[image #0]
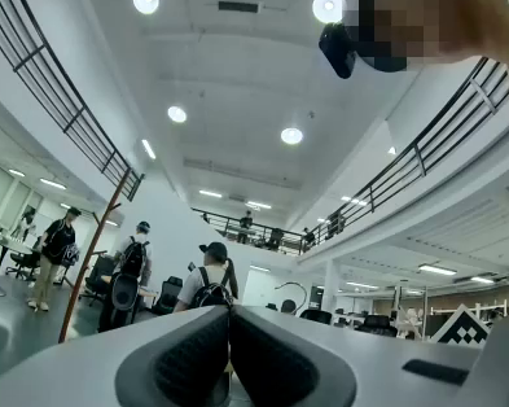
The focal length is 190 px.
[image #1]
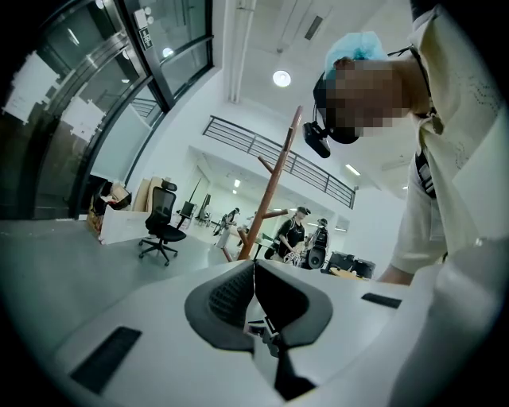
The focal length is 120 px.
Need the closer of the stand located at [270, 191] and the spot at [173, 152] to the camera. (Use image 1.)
the stand located at [270, 191]
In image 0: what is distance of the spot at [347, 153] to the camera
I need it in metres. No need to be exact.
5.1 m
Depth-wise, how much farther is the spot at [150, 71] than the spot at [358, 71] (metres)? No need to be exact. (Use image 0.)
0.8 m
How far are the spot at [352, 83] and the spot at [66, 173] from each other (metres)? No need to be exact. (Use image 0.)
6.7 m
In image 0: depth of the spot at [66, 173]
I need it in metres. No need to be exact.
3.1 m
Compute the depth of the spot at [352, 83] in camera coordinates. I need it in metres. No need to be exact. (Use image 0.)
4.0 m
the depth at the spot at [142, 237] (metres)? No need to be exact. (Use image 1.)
1.7 m
